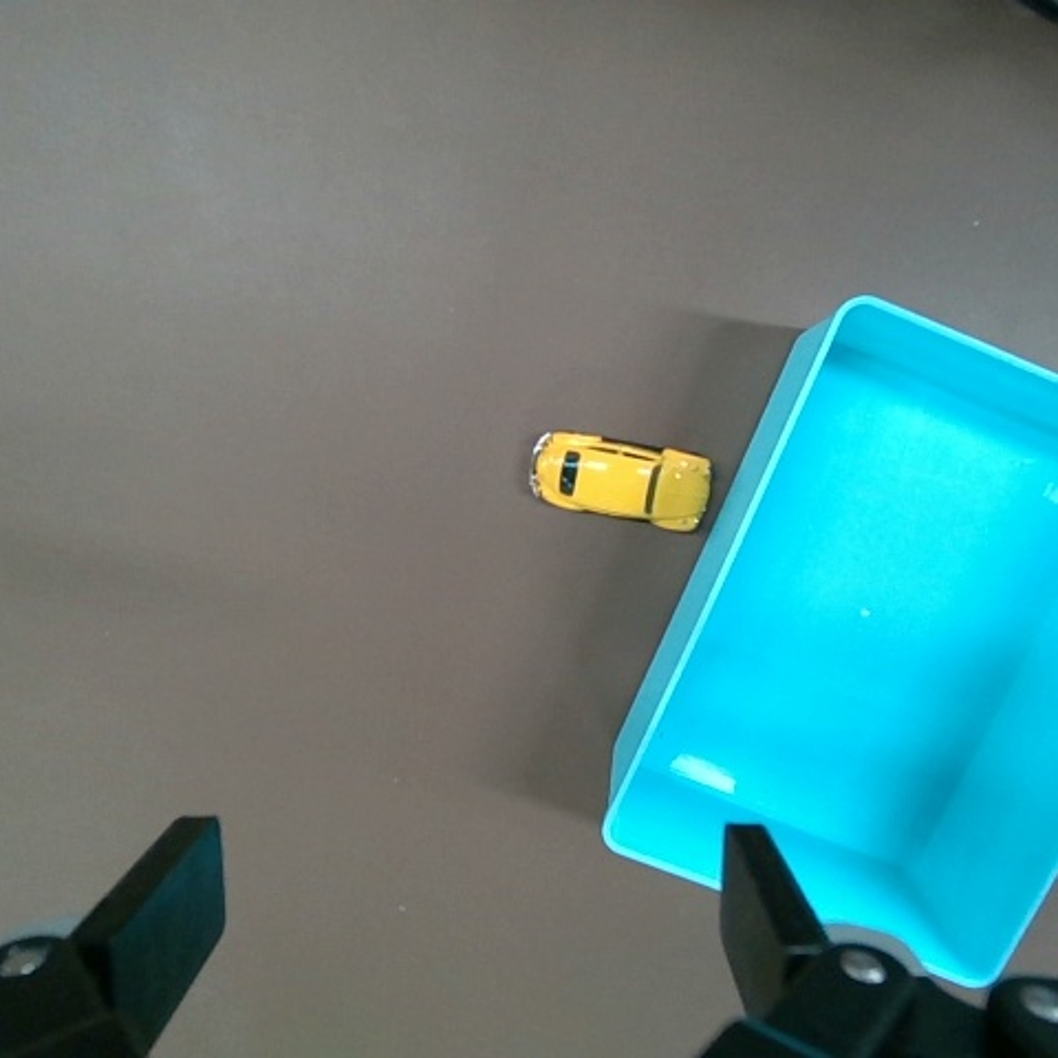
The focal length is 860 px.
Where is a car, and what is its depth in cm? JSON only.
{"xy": [622, 479], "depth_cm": 50.5}
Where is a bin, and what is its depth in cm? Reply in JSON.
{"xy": [929, 662], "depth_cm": 55.0}
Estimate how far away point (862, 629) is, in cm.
54.8
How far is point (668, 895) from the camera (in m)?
0.59
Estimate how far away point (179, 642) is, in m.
0.57
